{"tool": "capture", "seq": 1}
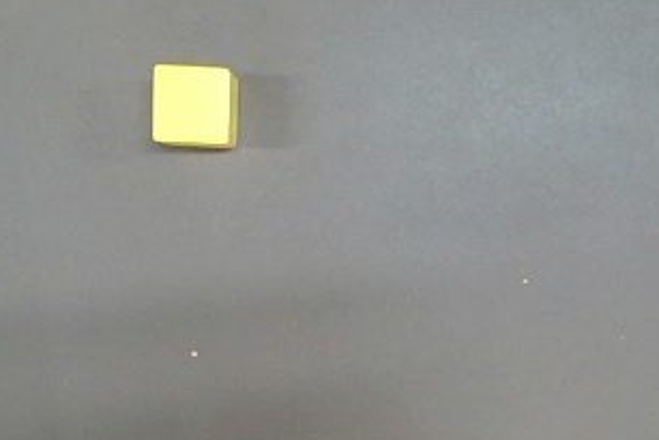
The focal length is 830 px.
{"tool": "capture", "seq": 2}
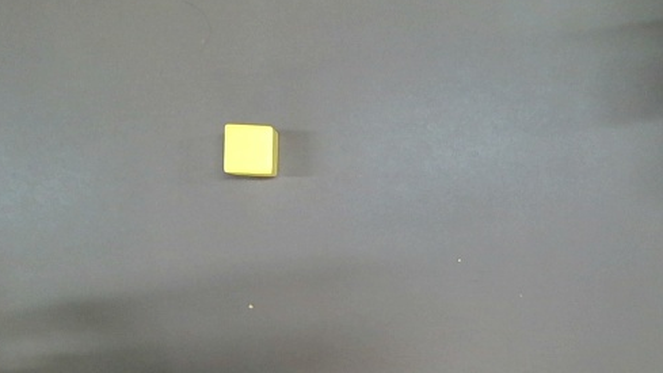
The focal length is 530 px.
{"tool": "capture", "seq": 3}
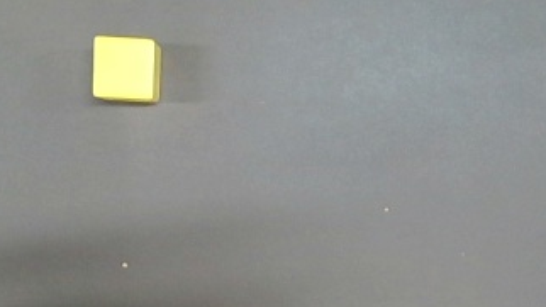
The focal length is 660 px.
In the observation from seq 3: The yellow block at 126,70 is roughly 2 inches across.
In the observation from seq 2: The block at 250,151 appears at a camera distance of 21 inches.
